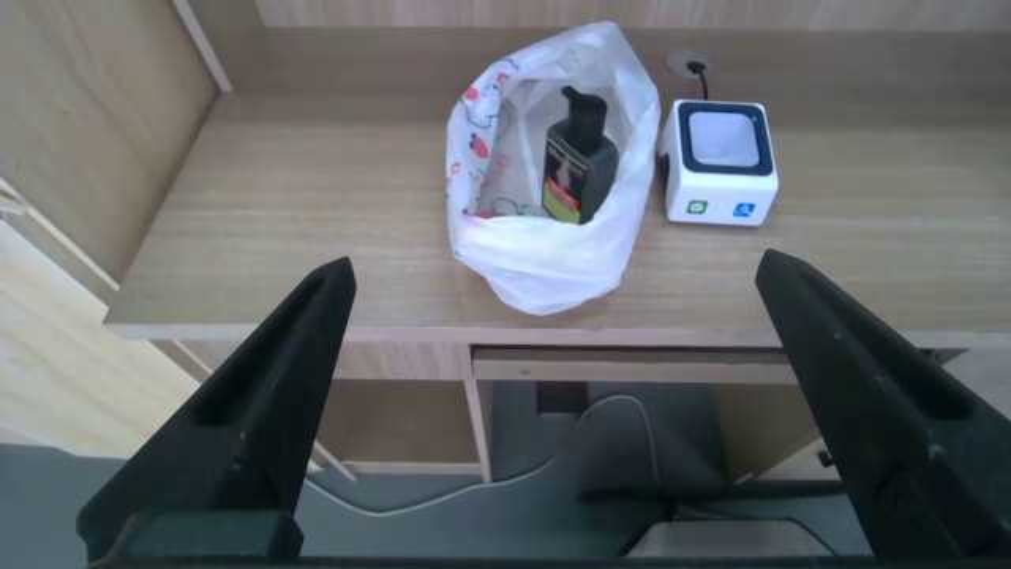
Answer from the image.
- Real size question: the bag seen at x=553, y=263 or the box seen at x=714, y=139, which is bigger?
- the bag
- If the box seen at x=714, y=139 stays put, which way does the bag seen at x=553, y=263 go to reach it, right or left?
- right
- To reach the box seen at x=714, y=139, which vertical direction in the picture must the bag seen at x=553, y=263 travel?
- up
